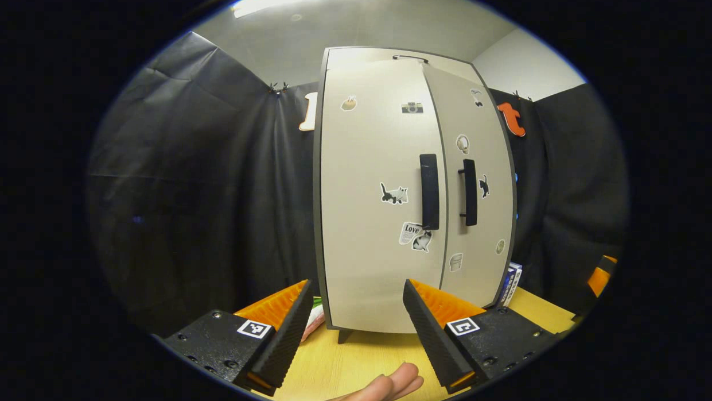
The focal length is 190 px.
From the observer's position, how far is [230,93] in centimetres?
50.9

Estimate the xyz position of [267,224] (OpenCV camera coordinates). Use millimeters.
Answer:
(-439, 135, 824)

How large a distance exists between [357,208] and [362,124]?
0.627 feet

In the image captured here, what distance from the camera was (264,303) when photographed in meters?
0.092

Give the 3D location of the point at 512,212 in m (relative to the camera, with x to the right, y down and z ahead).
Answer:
(0.386, 0.030, 0.332)

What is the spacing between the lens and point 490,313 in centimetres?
5.9

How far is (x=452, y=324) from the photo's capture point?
62mm

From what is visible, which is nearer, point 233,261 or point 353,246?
point 353,246

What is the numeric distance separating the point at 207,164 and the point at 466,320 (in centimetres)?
72.4

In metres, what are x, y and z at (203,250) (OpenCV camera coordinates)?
(-0.492, 0.180, 0.420)

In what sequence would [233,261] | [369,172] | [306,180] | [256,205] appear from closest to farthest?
[369,172], [233,261], [256,205], [306,180]

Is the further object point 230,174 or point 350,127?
point 230,174

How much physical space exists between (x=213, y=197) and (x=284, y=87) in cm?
93.2

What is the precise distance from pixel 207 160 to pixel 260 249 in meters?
0.514

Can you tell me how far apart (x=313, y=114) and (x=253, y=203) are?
2.032 ft

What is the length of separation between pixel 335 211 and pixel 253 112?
805mm

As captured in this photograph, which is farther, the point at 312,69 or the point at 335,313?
the point at 312,69

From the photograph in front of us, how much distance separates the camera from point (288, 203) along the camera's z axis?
916 mm

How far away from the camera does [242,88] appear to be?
0.580m

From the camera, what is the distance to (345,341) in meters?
0.404

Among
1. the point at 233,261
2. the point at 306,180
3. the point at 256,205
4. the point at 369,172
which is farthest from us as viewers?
the point at 306,180

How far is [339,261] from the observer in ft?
1.160

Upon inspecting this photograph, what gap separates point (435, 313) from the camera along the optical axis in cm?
8.3
